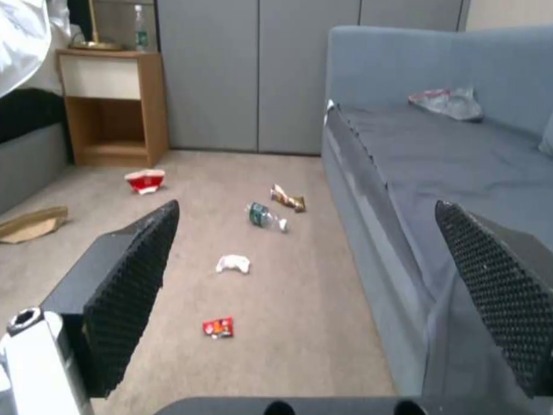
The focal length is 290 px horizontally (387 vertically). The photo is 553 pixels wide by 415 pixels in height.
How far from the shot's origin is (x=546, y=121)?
978 mm

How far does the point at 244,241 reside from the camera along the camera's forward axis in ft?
3.328

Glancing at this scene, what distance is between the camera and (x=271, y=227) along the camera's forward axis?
43.45 inches

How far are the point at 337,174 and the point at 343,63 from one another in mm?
660

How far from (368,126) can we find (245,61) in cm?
97.9

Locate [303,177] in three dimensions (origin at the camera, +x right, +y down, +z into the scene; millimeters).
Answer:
(141, -116, 1515)

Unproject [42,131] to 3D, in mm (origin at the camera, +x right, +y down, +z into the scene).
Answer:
(-1048, -256, 1316)

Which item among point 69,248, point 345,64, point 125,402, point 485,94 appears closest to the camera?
point 125,402

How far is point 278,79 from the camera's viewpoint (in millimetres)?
1735

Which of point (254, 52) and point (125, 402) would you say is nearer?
point (125, 402)

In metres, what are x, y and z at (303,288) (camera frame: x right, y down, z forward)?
(0.076, 0.170, 0.817)

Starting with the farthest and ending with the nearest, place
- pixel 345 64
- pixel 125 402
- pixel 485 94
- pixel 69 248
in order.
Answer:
pixel 345 64 → pixel 485 94 → pixel 69 248 → pixel 125 402

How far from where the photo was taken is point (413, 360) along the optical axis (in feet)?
1.551

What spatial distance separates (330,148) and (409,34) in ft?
2.275

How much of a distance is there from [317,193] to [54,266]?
39.56 inches

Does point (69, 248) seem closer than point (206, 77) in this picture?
Yes

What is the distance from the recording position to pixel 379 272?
0.644 meters

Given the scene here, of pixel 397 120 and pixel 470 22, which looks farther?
pixel 470 22

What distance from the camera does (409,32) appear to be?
59.32 inches

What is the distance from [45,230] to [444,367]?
1.229 metres

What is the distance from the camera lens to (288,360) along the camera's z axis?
61.9 cm

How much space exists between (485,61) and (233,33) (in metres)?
1.264

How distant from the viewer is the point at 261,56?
169.6 centimetres
